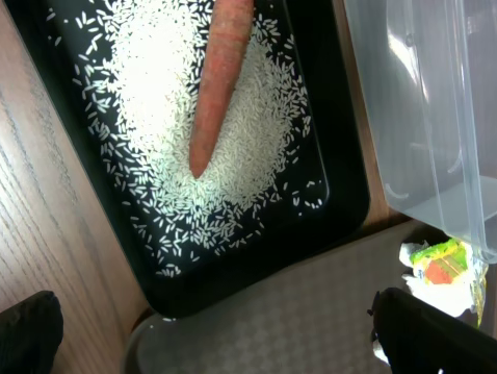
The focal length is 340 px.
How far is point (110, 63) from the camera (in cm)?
22.4
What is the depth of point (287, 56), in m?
0.259
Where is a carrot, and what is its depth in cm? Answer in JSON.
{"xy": [230, 29], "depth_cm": 21.5}
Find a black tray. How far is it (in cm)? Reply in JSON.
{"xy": [299, 235], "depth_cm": 29.3}
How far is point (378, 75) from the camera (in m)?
0.267
